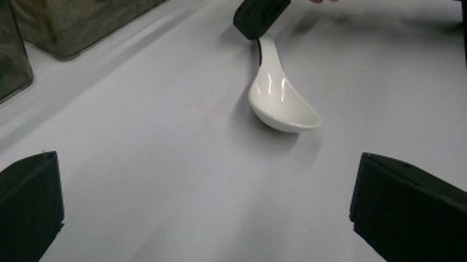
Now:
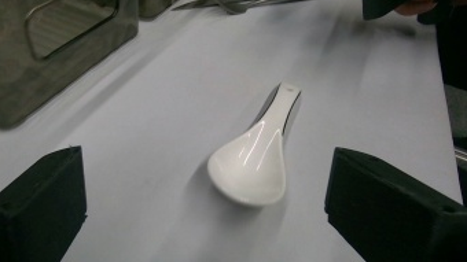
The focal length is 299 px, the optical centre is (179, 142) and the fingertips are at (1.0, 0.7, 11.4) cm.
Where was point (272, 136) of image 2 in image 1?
[282, 80]
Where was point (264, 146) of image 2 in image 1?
[279, 86]
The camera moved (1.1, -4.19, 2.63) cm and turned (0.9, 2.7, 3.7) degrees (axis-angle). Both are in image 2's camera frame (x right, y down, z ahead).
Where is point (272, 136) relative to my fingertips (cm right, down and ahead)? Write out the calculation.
In image 1: (282, 80)
Lens distortion: small
Corrected for the turn = (282, 80) rotated by (-0.9, -2.7, -3.7) degrees = (262, 80)
Disparity in y = 80 - 136 = -56 px
Pixels from centre = 80 - 142 = -62 px
Depth = (focal length * move down - pixels from centre * move ahead) / disparity = (299 * (-4.19) - (-62) * 2.63) / (-56) = (-1252.81 - (-163.06)) / (-56) = -1089.75 / (-56) = 19.5 cm
Right of the camera = (x - centre x) * depth / focal length = (272 - 179) * 19.5 / 299 = 6.1 cm
Down from the camera = (y - centre y) * depth / focal length = (136 - 142) * 19.5 / 299 = -0.4 cm
Offset = (right, down, depth) - fingertips = (6.1, -0.4, 19.5) - (1.0, 0.7, 11.4) = (5.1, -1.1, 8.1) cm
Between the fingers? no
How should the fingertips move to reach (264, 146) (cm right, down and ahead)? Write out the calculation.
In image 1: (279, 86)
Lens distortion: small
Corrected for the turn = (279, 86) rotated by (-0.9, -2.7, -3.7) degrees = (260, 86)
Disparity in y = 86 - 146 = -60 px
Pixels from centre = 86 - 142 = -56 px
Depth = (focal length * move down - pixels from centre * move ahead) / disparity = (299 * (-4.19) - (-56) * 2.63) / (-60) = (-1252.81 - (-147.28)) / (-60) = -1105.53 / (-60) = 18.4 cm
Right of the camera = (x - centre x) * depth / focal length = (264 - 179) * 18.4 / 299 = 5.2 cm
Down from the camera = (y - centre y) * depth / focal length = (146 - 142) * 18.4 / 299 = 0.2 cm
Offset = (right, down, depth) - fingertips = (5.2, 0.2, 18.4) - (1.0, 0.7, 11.4) = (4.2, -0.5, 7.0) cm
Between the fingers? no
